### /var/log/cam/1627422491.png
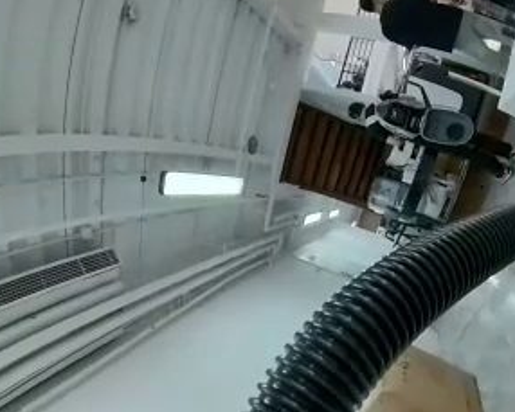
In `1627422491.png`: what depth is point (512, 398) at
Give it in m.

0.77 m, roughly.

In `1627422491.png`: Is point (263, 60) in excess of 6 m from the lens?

no

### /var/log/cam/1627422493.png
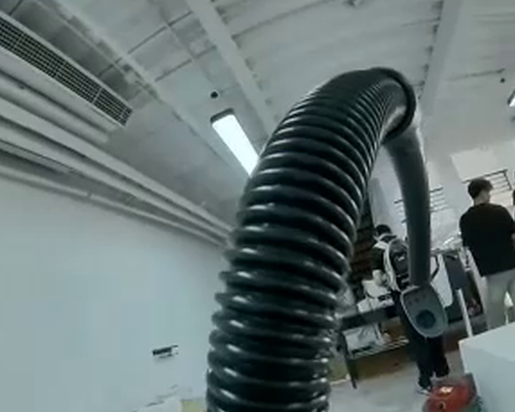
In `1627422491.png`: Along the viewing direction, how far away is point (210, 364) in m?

It's 2.09 m away.

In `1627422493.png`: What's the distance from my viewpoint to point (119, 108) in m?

Somewhere near 1.91 m.

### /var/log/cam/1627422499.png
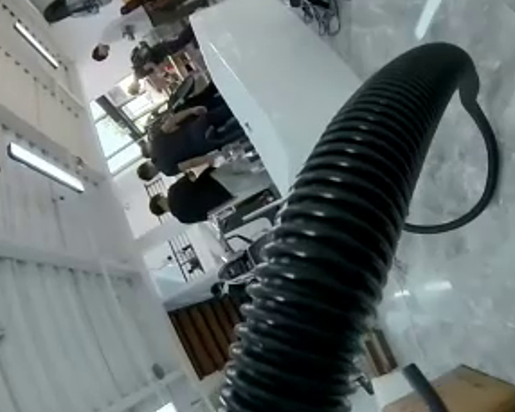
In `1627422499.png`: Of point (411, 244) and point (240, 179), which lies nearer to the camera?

Point (411, 244) is in front.

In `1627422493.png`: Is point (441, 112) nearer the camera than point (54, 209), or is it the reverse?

Point (54, 209) sits closer.

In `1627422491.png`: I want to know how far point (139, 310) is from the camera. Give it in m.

Its depth is about 2.14 m.

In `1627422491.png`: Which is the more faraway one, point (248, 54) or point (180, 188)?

point (248, 54)

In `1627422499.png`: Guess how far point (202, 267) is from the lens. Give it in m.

Point (202, 267) sits about 8.72 m away.

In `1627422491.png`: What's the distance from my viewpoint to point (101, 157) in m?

Roughly 1.97 m from the viewpoint.

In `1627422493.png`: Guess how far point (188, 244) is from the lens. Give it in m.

Estimated at 3.74 m.

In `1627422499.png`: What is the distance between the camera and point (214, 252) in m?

About 8.83 m.

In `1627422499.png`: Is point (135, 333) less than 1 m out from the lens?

no

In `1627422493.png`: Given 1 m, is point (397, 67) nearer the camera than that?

no

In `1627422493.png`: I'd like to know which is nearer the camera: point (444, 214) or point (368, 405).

Closer: point (368, 405)

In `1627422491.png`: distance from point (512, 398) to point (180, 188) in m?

~2.60 m

